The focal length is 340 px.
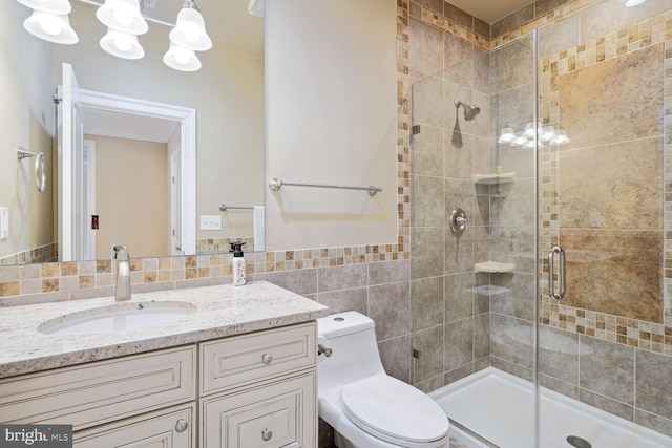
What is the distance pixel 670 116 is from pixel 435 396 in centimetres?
193

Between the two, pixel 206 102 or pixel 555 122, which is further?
pixel 555 122

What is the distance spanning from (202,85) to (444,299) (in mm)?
1771

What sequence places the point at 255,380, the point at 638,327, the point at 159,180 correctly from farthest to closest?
the point at 638,327
the point at 159,180
the point at 255,380

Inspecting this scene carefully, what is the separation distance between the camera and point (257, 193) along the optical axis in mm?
1533

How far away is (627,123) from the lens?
5.95ft

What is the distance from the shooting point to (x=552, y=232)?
2.06m

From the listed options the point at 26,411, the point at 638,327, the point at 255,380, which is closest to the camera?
the point at 26,411

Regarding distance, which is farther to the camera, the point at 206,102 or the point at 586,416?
the point at 586,416

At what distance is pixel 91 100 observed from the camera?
1.22 meters

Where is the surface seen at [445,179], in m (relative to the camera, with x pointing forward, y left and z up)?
(2.07, -0.67, 0.27)

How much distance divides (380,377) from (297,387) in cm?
73

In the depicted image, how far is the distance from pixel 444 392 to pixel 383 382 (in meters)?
0.74

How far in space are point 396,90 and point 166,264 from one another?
1.53 m

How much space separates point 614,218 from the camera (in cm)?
188

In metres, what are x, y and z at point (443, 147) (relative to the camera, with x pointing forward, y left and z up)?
(2.06, -0.66, 0.47)

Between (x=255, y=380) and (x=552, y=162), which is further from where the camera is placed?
(x=552, y=162)

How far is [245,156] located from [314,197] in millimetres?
384

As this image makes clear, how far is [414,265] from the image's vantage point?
2.04 metres

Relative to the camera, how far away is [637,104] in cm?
177

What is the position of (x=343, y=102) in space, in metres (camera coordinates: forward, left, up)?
(1.77, -0.04, 0.64)

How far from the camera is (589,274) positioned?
1993 mm

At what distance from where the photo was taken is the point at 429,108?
2027mm
